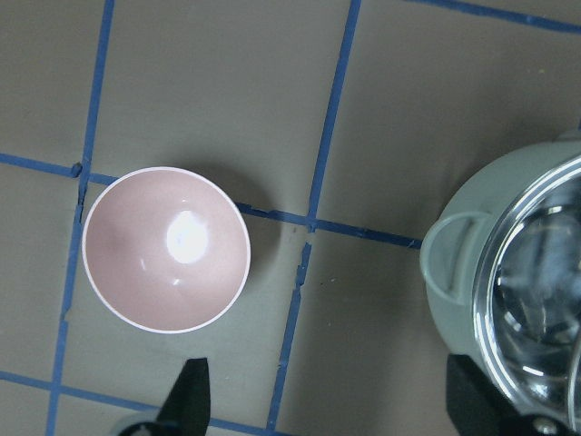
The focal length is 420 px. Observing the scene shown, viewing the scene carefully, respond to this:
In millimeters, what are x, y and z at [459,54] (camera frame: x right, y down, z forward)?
(160, -158, 405)

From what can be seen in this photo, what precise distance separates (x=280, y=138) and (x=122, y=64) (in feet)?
0.573

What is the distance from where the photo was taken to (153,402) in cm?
45.3

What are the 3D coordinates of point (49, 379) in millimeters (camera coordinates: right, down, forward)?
(-267, 177, 455)

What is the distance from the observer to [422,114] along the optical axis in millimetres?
412

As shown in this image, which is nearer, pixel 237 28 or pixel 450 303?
pixel 450 303

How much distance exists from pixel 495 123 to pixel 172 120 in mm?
319

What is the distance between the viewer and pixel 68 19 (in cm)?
41.6

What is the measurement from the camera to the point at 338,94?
413 mm

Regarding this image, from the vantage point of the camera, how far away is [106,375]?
0.452 meters

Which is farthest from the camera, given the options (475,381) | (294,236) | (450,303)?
(294,236)

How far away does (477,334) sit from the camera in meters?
0.299

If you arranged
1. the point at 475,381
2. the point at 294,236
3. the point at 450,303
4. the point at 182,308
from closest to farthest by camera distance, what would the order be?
the point at 475,381 → the point at 450,303 → the point at 182,308 → the point at 294,236

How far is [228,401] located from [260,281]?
137mm

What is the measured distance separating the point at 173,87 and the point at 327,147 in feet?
0.539

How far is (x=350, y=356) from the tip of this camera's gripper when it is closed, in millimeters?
296

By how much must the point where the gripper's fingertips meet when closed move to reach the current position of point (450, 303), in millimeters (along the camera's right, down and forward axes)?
(114, 12, 179)

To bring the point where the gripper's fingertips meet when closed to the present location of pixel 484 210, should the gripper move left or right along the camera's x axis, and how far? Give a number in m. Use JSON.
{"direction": "right", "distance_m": 0.133}

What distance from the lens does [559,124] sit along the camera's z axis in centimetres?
40.8

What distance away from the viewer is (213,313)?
372 millimetres

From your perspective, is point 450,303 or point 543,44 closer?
point 450,303

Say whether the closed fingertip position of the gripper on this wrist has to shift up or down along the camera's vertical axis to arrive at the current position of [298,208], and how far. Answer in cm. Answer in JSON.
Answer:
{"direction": "up", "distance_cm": 6.7}

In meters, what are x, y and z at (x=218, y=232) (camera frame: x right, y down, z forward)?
(-0.076, 0.015, 0.421)

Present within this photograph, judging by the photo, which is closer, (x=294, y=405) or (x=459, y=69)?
(x=459, y=69)

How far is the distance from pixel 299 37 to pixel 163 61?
0.446ft

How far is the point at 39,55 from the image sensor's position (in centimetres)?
42.0

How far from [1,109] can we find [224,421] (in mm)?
401
